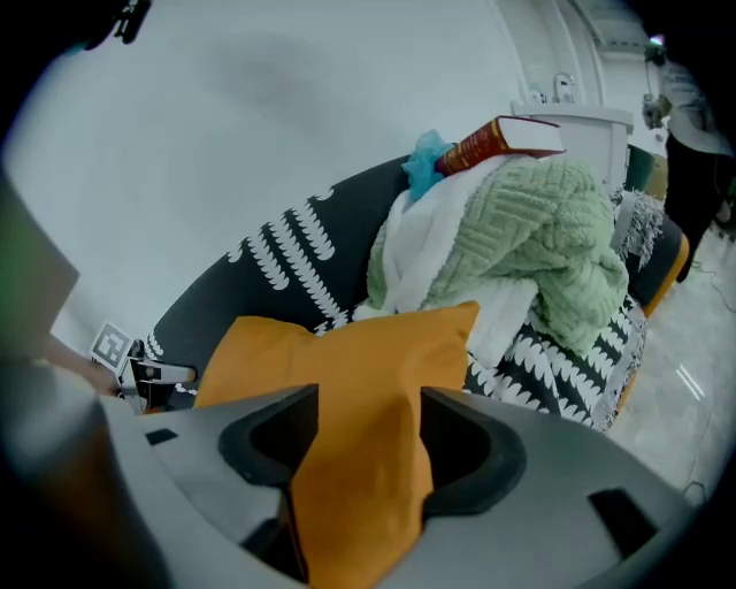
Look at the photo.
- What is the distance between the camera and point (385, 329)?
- 144 millimeters
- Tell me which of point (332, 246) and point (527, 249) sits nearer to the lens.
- point (527, 249)
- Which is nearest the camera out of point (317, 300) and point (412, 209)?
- point (412, 209)
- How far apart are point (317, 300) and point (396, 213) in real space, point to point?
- 285 millimeters
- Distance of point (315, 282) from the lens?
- 421 millimeters
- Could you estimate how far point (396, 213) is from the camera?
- 357 millimeters
